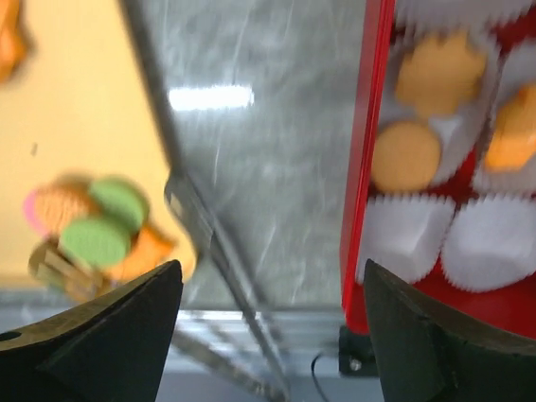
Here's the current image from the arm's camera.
- Does the orange cookie at x=441, y=73 appear on the right-hand side relative to the gripper? Answer in JSON.
- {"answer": true}
- What distance along the pointing axis separates the jaws from the yellow tray at x=71, y=113, in centimeters? Answer in JSON.
- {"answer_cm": 12.0}
- Which is closer to the gripper's fingertips, the red box at x=527, y=309 or the brown round cookie at x=405, y=161? Answer in JSON.
- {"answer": "brown round cookie"}
- In gripper-forward terms, how far away is the orange cookie at x=441, y=73 from the tips, in centimeters? Answer in JSON.
- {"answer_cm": 9.6}
